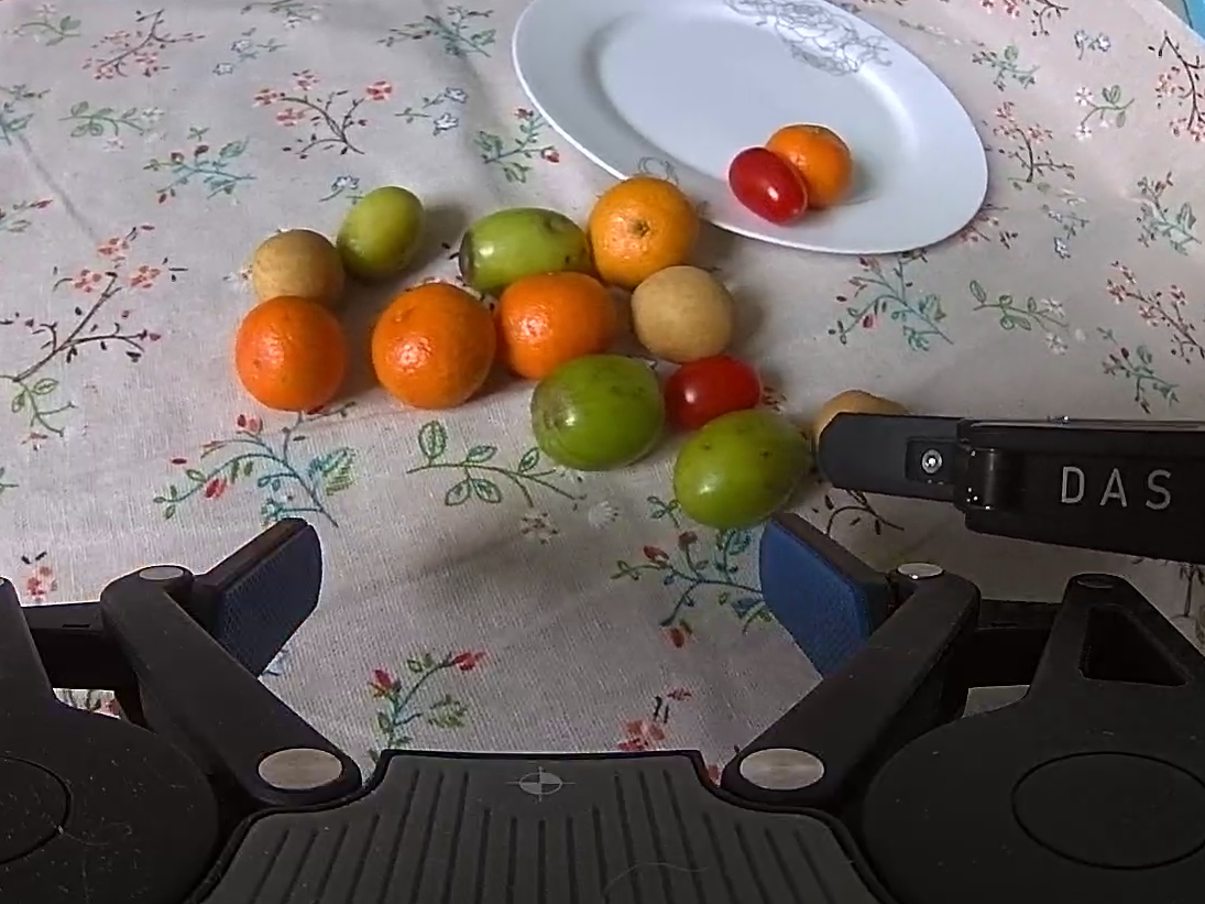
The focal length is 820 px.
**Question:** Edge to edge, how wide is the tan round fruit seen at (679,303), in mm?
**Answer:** roughly 28 mm

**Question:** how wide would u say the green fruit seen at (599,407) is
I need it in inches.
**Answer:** Around 1.3 in, I'd say.

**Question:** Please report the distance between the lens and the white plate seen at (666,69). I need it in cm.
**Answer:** Approximately 33.1 cm.

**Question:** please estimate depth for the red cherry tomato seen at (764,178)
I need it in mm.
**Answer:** Its depth is about 253 mm.

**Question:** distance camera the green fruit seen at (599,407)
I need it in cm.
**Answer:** The green fruit seen at (599,407) sits about 19.4 cm away.

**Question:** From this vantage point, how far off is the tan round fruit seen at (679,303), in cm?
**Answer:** Depth: 22.1 cm.

